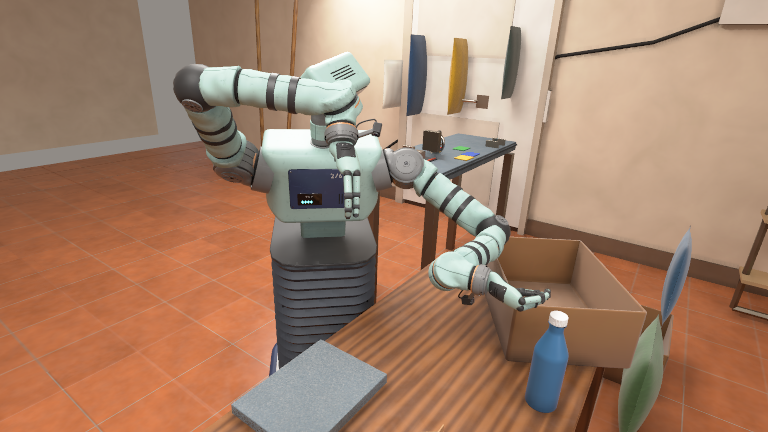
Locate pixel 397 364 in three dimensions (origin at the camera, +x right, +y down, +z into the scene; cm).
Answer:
(3.2, 35.2, 100.5)

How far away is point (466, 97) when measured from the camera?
3368 millimetres

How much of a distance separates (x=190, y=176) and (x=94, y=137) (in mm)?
2465

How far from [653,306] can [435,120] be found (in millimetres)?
2067

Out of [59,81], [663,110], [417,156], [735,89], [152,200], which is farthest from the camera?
[59,81]

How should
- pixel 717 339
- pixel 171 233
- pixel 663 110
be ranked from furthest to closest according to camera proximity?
1. pixel 171 233
2. pixel 663 110
3. pixel 717 339

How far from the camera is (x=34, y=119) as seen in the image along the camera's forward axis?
5.347m

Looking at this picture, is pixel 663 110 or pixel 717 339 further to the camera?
pixel 663 110

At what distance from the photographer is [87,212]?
3.538m

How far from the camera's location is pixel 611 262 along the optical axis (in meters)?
3.009

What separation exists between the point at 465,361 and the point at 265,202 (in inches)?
126.19

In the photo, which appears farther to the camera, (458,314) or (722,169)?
(722,169)

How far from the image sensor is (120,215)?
3502mm

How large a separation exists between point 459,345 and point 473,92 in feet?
8.671

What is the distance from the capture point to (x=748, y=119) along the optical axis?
2.470 metres

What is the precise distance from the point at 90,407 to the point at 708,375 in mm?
2663

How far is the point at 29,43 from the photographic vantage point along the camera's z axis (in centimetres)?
513.4

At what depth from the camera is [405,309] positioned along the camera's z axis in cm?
122.0

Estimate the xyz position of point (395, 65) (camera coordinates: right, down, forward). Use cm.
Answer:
(9.4, -122.4, 344.6)

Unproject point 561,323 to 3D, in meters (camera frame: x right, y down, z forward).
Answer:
(0.343, 0.208, 0.818)

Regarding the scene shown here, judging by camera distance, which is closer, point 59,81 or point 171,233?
point 171,233

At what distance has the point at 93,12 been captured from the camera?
5588mm

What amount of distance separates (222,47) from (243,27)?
46.6 cm
